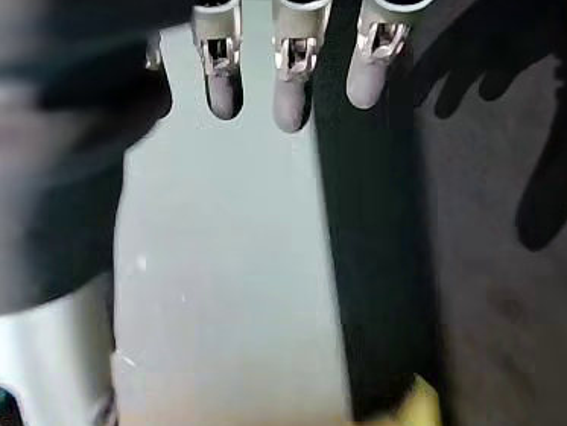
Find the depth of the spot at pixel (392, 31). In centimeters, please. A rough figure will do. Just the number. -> 13
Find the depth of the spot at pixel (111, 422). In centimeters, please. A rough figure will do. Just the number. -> 9
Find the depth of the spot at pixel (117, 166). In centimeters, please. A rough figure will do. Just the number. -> 6
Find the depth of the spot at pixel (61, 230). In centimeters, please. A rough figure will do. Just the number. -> 6
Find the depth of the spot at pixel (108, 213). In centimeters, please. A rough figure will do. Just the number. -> 7
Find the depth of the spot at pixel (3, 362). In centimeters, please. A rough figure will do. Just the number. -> 7
